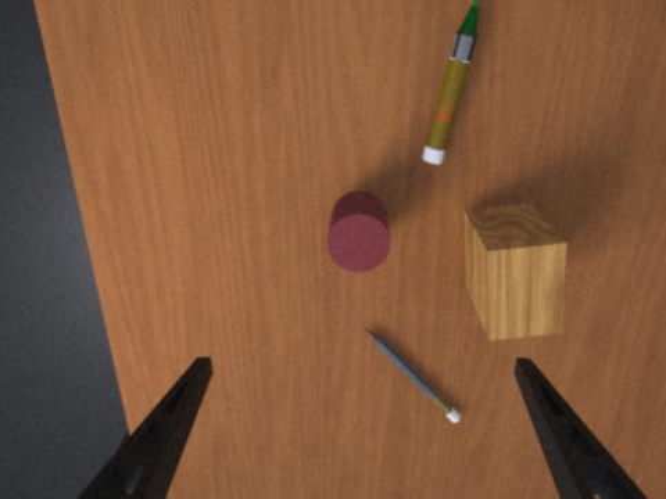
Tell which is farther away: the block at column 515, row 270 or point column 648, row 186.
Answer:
Point column 648, row 186
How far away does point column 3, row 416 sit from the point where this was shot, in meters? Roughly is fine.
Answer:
1.24 m
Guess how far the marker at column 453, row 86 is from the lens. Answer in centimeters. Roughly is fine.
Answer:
27 cm
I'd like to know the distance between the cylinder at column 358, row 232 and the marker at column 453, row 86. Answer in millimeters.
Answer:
96 mm
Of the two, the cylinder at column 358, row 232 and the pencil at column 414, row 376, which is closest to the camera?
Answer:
The cylinder
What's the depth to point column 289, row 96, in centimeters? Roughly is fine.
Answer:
29 cm
